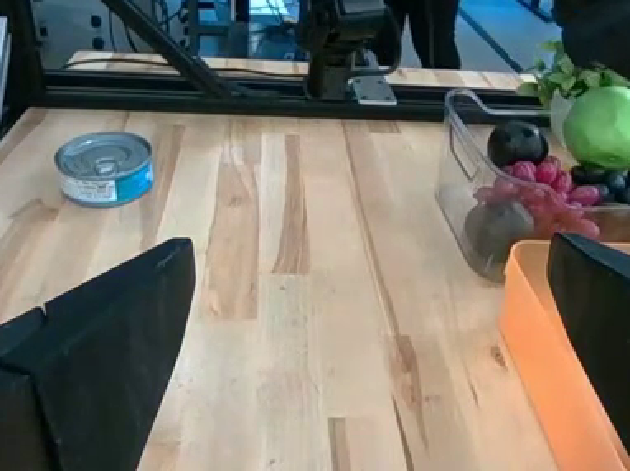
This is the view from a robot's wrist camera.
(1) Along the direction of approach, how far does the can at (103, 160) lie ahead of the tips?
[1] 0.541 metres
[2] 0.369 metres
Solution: [2] 0.369 metres
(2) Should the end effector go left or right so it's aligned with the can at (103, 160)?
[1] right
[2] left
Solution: [2] left
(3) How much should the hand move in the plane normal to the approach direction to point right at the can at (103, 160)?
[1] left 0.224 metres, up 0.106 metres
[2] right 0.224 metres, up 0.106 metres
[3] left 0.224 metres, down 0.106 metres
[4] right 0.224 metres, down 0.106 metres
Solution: [3] left 0.224 metres, down 0.106 metres
